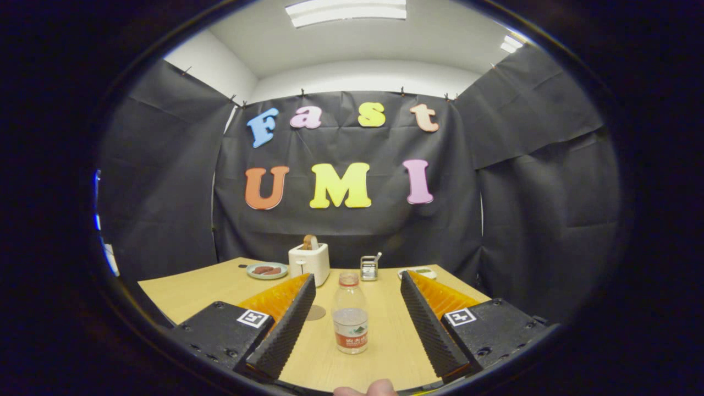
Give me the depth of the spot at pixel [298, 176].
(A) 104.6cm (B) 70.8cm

A

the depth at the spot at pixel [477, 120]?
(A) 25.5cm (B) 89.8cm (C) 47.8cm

B

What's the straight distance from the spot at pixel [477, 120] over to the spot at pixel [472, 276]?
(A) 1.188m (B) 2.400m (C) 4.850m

A

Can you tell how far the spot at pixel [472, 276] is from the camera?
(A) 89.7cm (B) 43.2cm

A

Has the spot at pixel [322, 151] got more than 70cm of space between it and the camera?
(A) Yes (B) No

A

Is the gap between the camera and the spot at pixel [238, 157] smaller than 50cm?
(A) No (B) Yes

A

